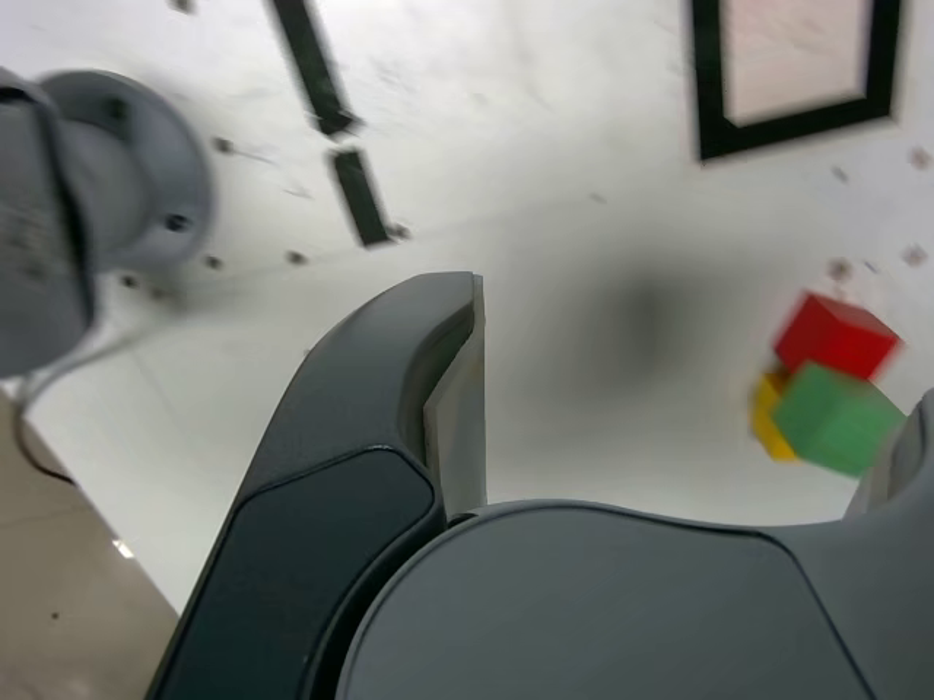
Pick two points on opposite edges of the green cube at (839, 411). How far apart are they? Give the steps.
Physical span ≈ 5.2 cm
Opposite edges: (808, 460), (861, 379)
Apparent span = √((861 − 808)² + (460 − 379)²) = 97 px
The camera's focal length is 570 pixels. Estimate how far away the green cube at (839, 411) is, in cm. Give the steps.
Depth = focal length × physical span ÷ apparent span = 570 × 5.2 ÷ 97 = 30.6 cm
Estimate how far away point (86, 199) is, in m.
0.25
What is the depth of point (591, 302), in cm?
33.1
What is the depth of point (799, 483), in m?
0.39
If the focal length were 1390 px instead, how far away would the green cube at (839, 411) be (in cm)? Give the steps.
Depth = focal length × physical span ÷ apparent span = 1390 × 5.2 ÷ 97 = 74.5 cm
